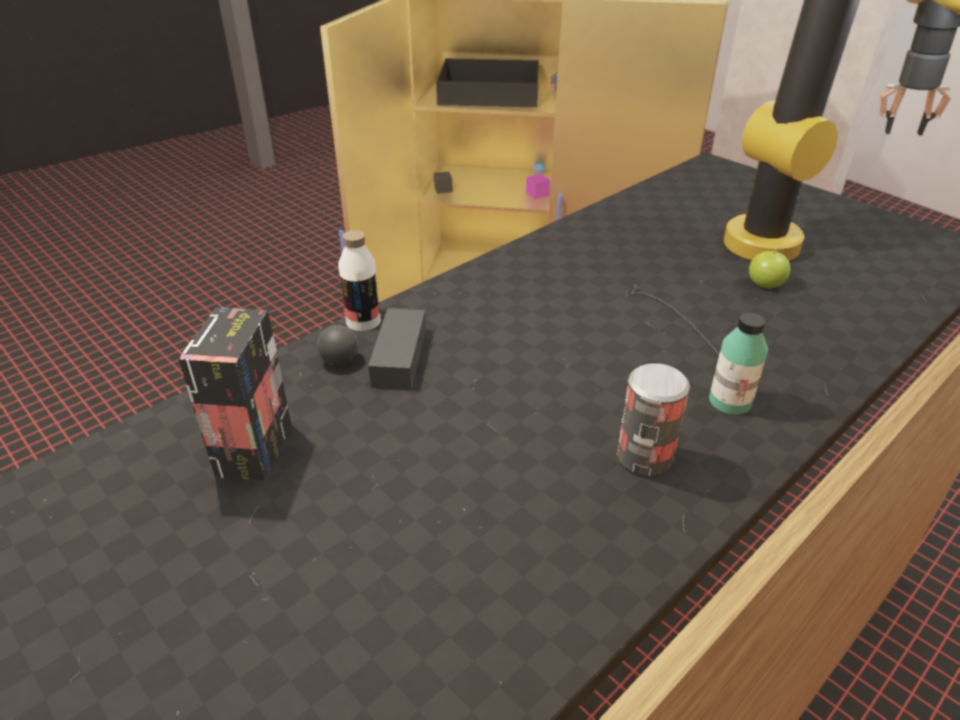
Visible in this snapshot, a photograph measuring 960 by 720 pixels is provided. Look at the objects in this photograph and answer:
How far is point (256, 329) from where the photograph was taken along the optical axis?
0.799 m

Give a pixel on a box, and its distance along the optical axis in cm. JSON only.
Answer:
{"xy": [237, 392], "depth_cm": 77.5}

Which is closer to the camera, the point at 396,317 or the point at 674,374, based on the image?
the point at 674,374

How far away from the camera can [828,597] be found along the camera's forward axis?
882 millimetres

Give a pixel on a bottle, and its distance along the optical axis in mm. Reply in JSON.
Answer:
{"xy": [740, 366], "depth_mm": 906}

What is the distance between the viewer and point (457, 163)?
234.9 centimetres

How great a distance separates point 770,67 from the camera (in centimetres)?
314.2

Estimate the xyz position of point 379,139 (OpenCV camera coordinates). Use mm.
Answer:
(-251, -551, 1829)

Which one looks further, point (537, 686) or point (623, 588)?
point (623, 588)

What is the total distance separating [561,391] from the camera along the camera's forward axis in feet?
3.239

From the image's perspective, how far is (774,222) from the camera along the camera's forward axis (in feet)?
4.083

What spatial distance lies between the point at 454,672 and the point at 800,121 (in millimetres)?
965

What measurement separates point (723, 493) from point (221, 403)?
0.570 meters

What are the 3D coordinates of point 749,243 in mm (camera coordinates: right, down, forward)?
(463, -200, 1257)

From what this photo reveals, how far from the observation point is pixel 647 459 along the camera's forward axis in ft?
2.762

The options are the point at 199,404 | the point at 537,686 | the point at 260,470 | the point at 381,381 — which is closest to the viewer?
the point at 537,686

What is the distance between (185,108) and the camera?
4052 millimetres

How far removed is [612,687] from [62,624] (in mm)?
1166

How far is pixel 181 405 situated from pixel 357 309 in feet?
0.906
